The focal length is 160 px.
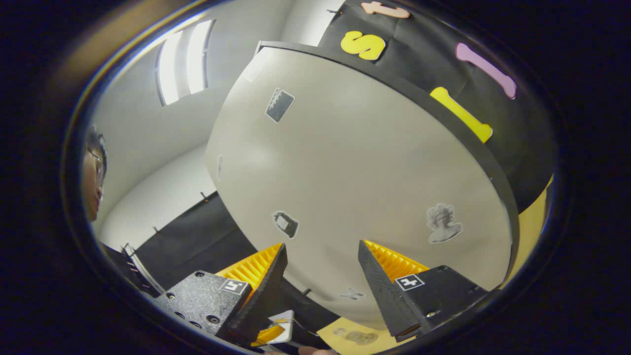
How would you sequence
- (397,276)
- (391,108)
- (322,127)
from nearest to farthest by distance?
(397,276), (391,108), (322,127)

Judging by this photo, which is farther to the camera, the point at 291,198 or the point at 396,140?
the point at 291,198

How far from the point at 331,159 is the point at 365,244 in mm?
95

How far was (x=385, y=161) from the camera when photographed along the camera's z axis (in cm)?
11.9

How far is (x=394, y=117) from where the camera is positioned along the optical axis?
0.348 ft

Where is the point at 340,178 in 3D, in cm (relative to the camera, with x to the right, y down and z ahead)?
(2.3, -0.3, 14.8)

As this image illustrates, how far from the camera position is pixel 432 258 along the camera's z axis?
100 mm

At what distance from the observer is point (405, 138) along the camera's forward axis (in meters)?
0.105

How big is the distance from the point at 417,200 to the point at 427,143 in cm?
5.1

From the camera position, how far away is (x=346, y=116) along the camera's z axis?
13.0 cm

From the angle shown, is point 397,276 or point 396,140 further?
point 396,140

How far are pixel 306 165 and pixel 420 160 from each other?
0.370 ft

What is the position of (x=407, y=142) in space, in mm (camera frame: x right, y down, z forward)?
(70, -34, 105)

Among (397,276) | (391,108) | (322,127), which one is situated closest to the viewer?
(397,276)

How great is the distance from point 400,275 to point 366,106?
0.483 feet

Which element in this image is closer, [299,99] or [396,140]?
[396,140]

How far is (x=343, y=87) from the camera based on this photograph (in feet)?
0.406

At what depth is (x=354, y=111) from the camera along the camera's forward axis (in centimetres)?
12.5

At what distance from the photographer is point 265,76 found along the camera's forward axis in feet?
0.595

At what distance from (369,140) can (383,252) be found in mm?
106

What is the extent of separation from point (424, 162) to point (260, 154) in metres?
0.202

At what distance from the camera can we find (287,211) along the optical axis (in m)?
0.205

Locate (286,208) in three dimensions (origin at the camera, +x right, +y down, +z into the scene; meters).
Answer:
(-0.040, 0.041, 0.205)
